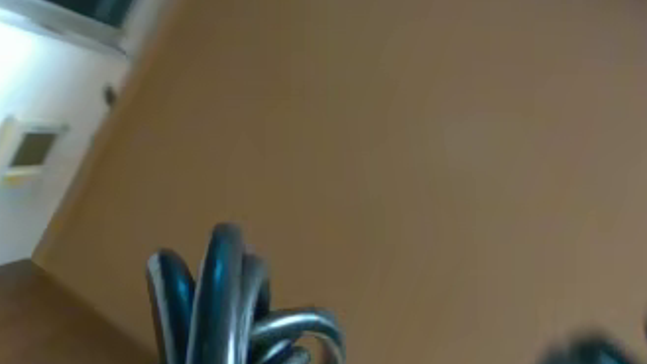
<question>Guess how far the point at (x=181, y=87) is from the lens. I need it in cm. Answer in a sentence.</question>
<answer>The point at (x=181, y=87) lies at roughly 95 cm from the camera.</answer>
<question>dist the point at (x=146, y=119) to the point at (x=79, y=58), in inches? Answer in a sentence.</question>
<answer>The distance from the point at (x=146, y=119) to the point at (x=79, y=58) is 7 in.</answer>
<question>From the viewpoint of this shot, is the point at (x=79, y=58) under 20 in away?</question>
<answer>No.</answer>
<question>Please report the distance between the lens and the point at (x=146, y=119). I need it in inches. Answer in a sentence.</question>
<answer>The z-distance from the camera to the point at (x=146, y=119) is 38 in.</answer>
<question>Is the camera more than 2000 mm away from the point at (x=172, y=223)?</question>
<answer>No.</answer>
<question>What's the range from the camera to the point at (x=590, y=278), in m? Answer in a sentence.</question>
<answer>The point at (x=590, y=278) appears at a camera distance of 0.86 m.</answer>
